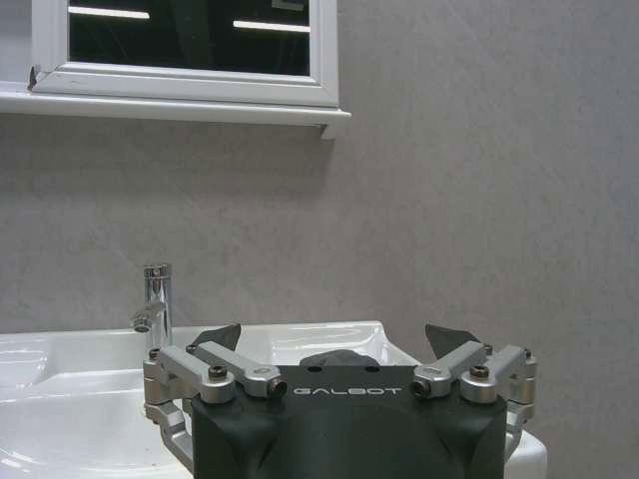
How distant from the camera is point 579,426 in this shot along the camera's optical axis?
0.845m

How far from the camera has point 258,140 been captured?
74.9 cm

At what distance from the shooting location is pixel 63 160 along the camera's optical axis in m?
0.690

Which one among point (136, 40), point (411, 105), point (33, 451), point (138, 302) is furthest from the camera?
point (411, 105)

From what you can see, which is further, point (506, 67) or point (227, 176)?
point (506, 67)

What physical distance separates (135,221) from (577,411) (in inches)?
39.65

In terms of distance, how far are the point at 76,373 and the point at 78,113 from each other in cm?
43.1

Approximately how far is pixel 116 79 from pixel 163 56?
0.091 m

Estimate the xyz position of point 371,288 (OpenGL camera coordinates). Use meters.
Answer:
(0.114, -0.093, -0.782)

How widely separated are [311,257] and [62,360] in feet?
1.539

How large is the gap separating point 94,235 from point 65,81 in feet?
0.848

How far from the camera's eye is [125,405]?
58.4cm

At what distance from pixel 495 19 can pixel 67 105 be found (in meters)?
0.860

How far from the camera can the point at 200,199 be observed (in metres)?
0.729

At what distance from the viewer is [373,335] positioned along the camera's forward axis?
0.736 metres

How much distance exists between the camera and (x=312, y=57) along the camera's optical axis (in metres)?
0.663

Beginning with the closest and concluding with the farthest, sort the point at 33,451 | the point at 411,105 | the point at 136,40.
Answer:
the point at 33,451 → the point at 136,40 → the point at 411,105

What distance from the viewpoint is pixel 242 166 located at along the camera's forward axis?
74.4cm

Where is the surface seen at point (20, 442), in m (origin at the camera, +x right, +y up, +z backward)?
(-0.419, -0.285, -0.546)

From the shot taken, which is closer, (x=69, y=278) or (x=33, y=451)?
(x=33, y=451)

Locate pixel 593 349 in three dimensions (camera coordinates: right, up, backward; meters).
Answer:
(0.619, -0.239, -0.855)

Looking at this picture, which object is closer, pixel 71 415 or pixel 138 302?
pixel 71 415

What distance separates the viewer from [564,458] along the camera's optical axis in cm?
83.7
